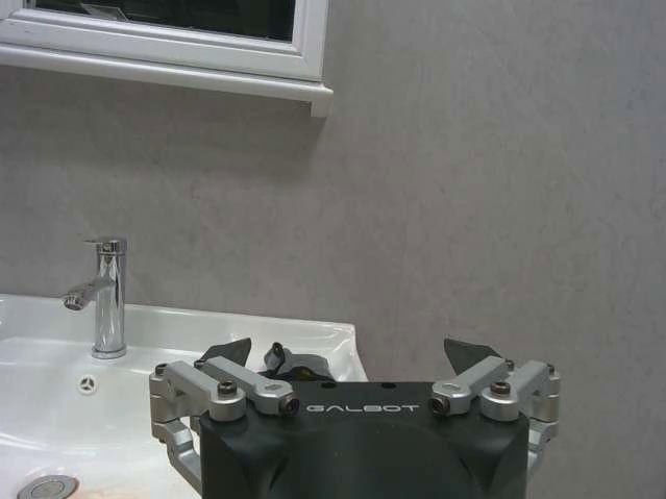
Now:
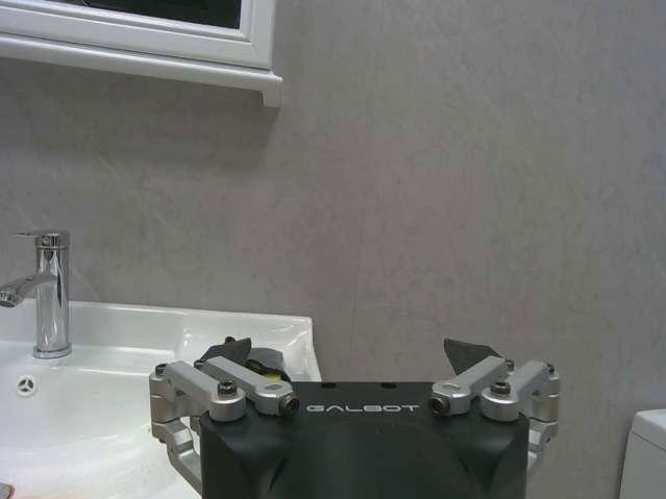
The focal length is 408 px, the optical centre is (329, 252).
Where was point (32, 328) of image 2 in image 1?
[92, 329]
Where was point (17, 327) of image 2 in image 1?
[76, 328]
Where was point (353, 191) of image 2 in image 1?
[397, 199]
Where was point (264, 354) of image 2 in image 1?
[312, 361]
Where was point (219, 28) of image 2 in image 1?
[271, 42]
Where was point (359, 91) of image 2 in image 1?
[404, 101]
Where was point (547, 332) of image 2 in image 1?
[593, 344]
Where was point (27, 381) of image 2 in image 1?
[88, 380]
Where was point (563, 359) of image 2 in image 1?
[609, 373]
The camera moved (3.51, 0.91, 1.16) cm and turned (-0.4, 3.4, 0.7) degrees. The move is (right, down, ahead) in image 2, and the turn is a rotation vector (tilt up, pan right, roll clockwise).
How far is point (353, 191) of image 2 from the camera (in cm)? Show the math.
In image 1: (397, 199)
Lens distortion: small
With the camera's turn undone = (397, 199) rotated by (0.4, -3.4, -0.7) degrees = (372, 196)
Shift in x = 372 - 353 = 19 px
Pixels from centre = 372 - 329 = 43 px
Depth = (focal length × move right - pixels from centre × move ahead) / shift = (408 × 3.51 - 43 × 1.16) / 19 = (1432.08 - 49.88) / 19 = 1382.2 / 19 = 72.7 cm
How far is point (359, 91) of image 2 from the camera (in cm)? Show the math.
In image 1: (404, 101)
Lens distortion: small
With the camera's turn undone = (404, 101) rotated by (0.4, -3.4, -0.7) degrees = (378, 98)
Shift in x = 378 - 359 = 19 px
Pixels from centre = 378 - 329 = 49 px
Depth = (focal length × move right - pixels from centre × move ahead) / shift = (408 × 3.51 - 49 × 1.16) / 19 = (1432.08 - 56.84) / 19 = 1375.24 / 19 = 72.4 cm
